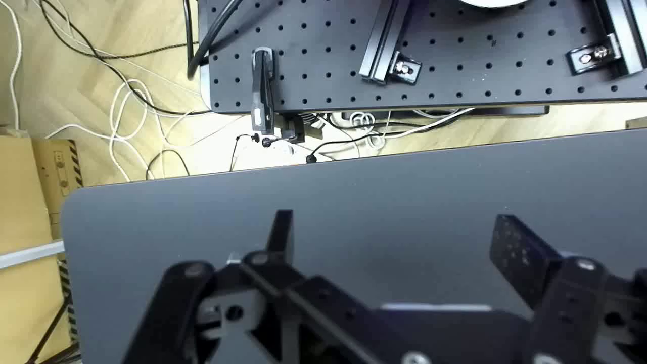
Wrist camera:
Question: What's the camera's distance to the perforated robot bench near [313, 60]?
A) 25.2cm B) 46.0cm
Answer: B)

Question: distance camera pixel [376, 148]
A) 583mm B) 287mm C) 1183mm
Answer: C)

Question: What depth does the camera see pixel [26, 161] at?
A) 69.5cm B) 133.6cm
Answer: B)

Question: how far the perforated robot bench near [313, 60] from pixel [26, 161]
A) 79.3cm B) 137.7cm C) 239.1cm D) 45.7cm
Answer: B)

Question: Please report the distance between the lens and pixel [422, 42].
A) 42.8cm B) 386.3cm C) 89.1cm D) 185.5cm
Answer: A)

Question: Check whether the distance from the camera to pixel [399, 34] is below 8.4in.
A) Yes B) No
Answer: B)

